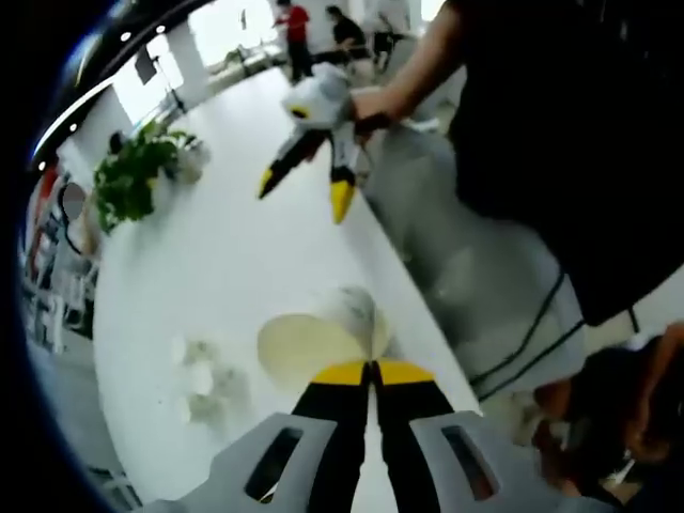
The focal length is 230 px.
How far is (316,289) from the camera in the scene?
35.9 cm

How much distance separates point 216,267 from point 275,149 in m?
0.365

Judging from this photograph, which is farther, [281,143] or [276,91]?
[276,91]

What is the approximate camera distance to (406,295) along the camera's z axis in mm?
342

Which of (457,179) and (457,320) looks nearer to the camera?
(457,179)

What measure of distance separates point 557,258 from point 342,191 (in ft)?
0.822

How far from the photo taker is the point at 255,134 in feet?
1.998

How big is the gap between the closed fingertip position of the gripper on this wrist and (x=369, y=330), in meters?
0.019

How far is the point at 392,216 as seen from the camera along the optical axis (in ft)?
1.264

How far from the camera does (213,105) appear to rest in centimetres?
92.6

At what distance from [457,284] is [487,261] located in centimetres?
6.1

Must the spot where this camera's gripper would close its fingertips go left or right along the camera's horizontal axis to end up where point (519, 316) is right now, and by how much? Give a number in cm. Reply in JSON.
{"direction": "right", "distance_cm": 18.4}

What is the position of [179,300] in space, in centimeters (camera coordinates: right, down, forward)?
(-41.5, 8.4, 37.2)

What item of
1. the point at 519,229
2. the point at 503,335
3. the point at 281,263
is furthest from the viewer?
the point at 281,263

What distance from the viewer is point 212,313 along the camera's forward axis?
0.355m

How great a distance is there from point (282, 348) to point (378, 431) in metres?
0.247

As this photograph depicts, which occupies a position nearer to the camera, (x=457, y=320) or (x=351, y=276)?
(x=457, y=320)

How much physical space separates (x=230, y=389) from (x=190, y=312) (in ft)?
0.677

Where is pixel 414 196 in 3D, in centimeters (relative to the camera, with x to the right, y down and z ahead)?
(7.3, -10.2, 33.4)

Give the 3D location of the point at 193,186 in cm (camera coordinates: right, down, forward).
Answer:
(-54.4, -24.1, 53.5)

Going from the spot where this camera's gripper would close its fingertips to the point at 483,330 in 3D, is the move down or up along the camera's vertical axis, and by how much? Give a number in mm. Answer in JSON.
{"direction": "down", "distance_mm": 41}

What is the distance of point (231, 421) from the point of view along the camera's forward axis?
10.57 inches

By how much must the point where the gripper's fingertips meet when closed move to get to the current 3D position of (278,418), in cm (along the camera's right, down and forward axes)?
(-2.7, 0.2, -6.4)

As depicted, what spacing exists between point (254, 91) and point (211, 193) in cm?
85.4

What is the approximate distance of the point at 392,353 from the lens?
30.8cm

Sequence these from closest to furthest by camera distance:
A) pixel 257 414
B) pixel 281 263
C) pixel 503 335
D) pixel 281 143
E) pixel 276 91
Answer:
pixel 503 335
pixel 257 414
pixel 281 263
pixel 281 143
pixel 276 91

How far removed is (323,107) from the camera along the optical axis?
213mm
